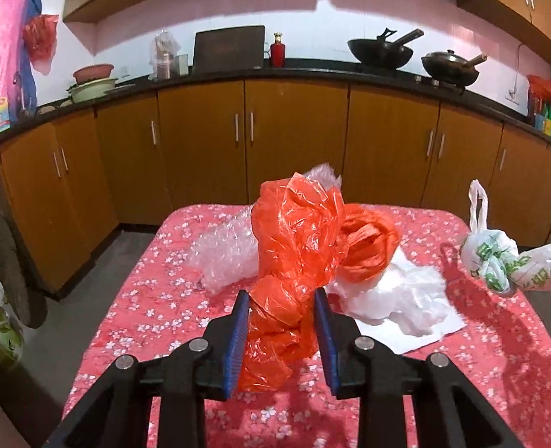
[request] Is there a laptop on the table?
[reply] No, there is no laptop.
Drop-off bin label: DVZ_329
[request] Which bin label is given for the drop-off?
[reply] DVZ_329
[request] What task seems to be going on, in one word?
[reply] Sorting
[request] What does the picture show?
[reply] A black gripper holds a crumpled orange plastic bag over a red floral table with other plastic bags, in a kitchen with wooden cabinets.
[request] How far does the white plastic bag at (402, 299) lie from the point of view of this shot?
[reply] Around 8.1 in.
